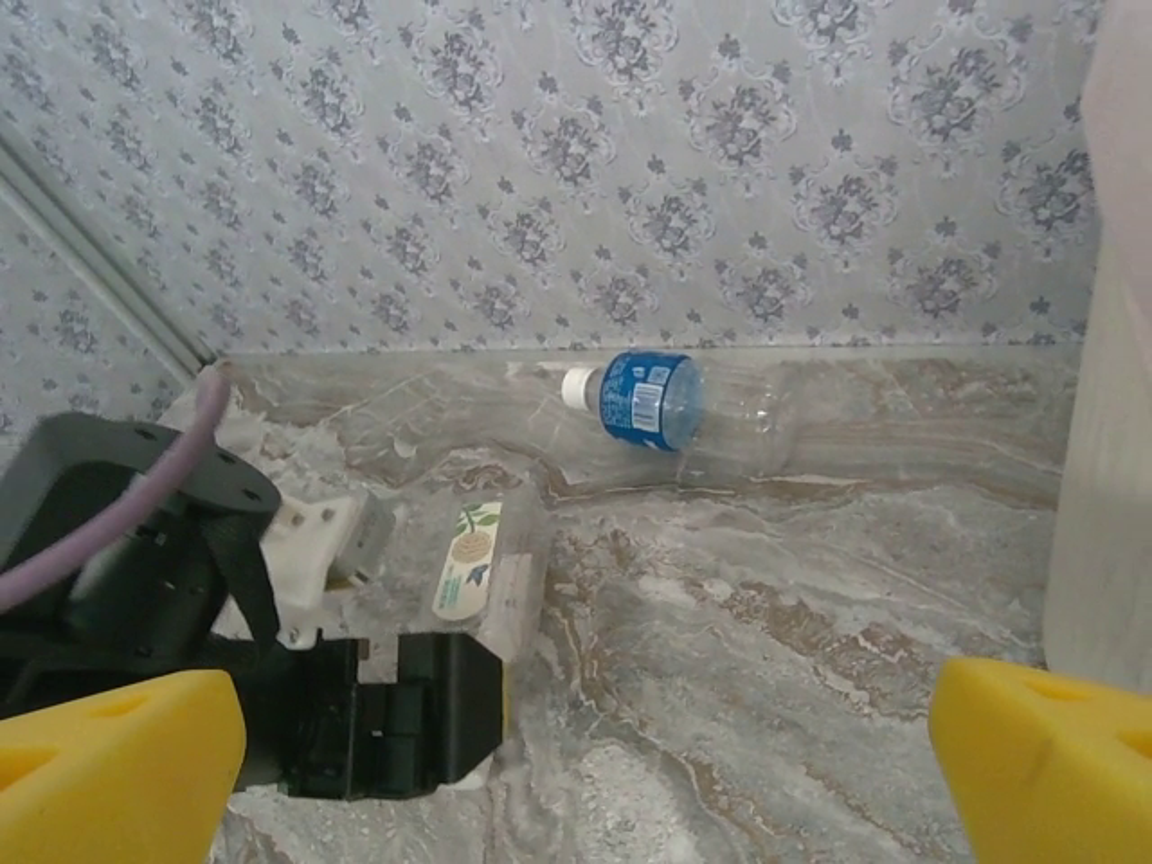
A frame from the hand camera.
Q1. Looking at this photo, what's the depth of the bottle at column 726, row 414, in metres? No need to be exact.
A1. Estimated at 0.49 m.

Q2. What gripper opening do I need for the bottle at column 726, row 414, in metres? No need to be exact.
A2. About 0.06 m.

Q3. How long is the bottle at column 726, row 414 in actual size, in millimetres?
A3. 161 mm or so.

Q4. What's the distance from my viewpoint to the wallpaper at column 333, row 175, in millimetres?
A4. Approximately 556 mm.

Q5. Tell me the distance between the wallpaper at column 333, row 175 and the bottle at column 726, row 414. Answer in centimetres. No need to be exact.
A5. I get 36 cm.

